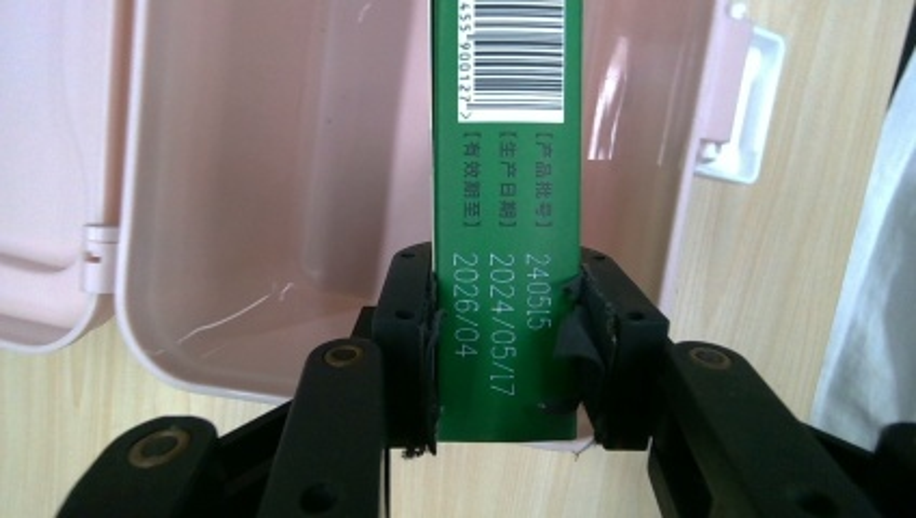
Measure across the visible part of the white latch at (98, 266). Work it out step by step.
Real span ~ 1.9 cm
Edge pixels: (97, 293), (101, 228)
Span in the image = sqrt((101 - 97)**2 + (293 - 228)**2) = 65 px
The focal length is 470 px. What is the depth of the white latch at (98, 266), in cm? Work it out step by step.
Depth = focal length * real span / span in the image = 470 * 1.9 / 65 = 13.7 cm
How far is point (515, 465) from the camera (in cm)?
27.3
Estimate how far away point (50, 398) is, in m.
0.28
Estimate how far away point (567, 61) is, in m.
0.09
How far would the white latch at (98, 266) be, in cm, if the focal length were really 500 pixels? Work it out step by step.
Depth = focal length * real span / span in the image = 500 * 1.9 / 65 = 14.6 cm
